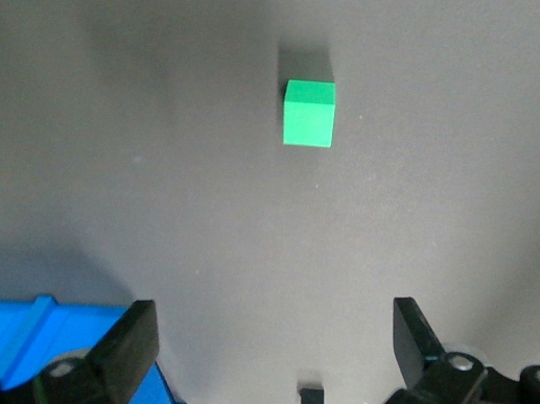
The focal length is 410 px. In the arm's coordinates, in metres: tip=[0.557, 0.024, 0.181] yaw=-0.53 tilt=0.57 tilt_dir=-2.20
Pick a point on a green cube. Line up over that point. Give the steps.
Green cube: at (309, 99)
Going straight down, the gripper lands at: (298, 128)
Offset right in the picture ≈ 0.008 m
Offset up in the picture ≈ 0.021 m
Picture right, in the arm's axes = (cos(yaw), sin(yaw)) = (cos(-0.53), sin(-0.53)) = (0.863, -0.506)
Picture up, in the arm's axes = (-sin(yaw), cos(yaw)) = (0.506, 0.863)
Move = offset right × picture right + offset up × picture up = 0.008 × (0.863, -0.506) + 0.021 × (0.506, 0.863) = (0.018, 0.014) m
Target = tip + move = (0.557, 0.024) + (0.018, 0.014) = (0.575, 0.038) m
Length of the move = √(0.018² + 0.014²) = 0.023 m
Lined up before moving (within 0.02 m)? 0.023 ≥ 0.02, so no
